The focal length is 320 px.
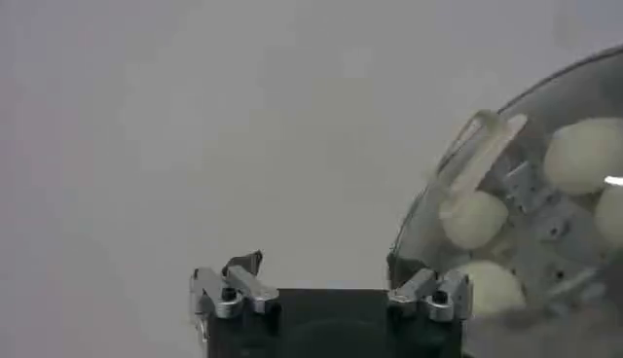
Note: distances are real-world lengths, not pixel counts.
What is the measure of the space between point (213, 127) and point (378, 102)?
247 millimetres

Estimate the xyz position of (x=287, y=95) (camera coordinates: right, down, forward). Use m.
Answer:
(-0.032, -0.123, 0.475)

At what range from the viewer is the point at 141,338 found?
504 mm

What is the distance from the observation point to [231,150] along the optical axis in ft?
1.579

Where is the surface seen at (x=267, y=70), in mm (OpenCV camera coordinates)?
(-62, -160, 472)

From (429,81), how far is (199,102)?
1.126ft

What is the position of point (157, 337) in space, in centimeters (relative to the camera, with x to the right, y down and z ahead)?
(-24.0, 24.9, 50.3)

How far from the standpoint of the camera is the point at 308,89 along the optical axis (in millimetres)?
474

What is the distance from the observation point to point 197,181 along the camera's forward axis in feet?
1.592

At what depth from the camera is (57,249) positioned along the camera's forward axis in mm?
495

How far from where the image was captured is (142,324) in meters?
0.502

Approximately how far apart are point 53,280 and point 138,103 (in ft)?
1.014

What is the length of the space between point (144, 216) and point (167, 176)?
0.237 ft

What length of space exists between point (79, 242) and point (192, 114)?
10.55 inches

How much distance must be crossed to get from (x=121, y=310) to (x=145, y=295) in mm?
47

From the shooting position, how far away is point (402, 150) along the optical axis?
1.578 ft

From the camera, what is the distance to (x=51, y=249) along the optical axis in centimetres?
49.5

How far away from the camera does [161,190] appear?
0.487m
